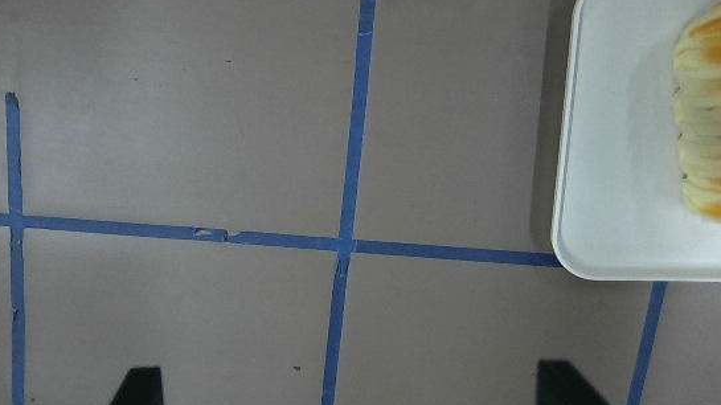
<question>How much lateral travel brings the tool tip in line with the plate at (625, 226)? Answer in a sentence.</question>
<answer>Taken left-right from the claw, the plate at (625, 226) is located 0.223 m right.</answer>
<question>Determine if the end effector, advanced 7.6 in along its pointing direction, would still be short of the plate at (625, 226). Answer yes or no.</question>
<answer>yes</answer>
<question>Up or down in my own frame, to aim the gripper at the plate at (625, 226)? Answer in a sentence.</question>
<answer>To aim directly at the plate at (625, 226), the end effector must shift, in its own frame, down.</answer>
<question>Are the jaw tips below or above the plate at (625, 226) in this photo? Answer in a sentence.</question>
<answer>The jaw tips appear below the plate at (625, 226) in the photo.</answer>
